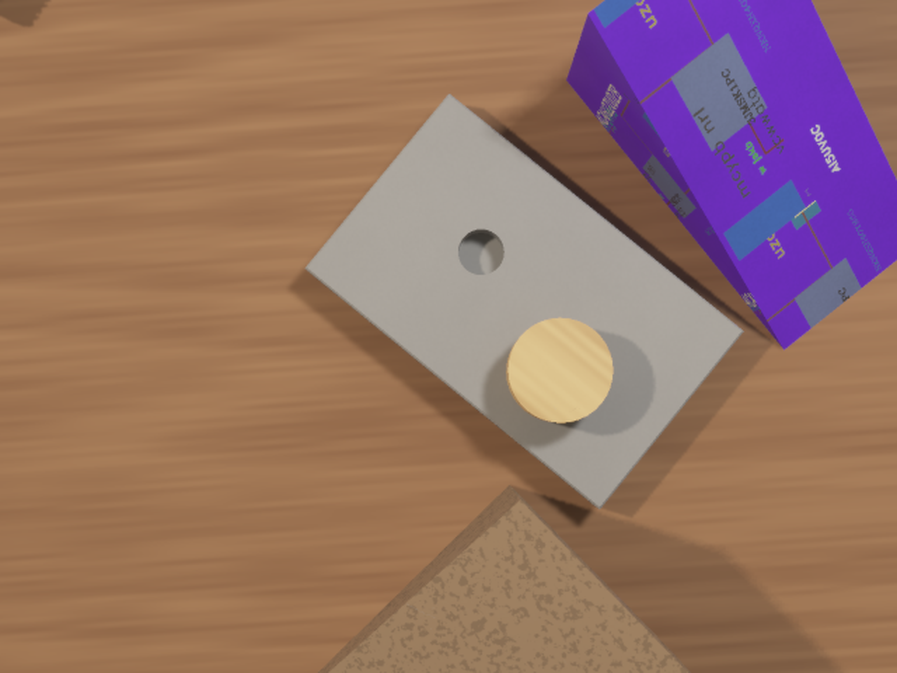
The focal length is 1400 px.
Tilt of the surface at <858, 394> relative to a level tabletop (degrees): 0°
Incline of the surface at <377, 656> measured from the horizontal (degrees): 30°
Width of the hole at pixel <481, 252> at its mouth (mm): 12 mm
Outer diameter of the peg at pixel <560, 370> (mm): 26 mm
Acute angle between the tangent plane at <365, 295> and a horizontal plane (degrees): 0°
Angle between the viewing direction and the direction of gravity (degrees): 3°
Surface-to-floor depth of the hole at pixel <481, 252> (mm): 7 mm
